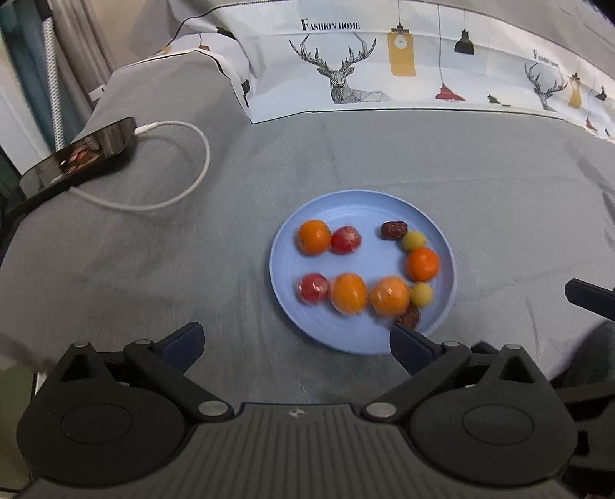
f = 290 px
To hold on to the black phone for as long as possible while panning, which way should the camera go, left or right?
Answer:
Left
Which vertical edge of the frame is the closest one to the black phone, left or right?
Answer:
Left
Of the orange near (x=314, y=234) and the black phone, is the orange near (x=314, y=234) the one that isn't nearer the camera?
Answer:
Yes
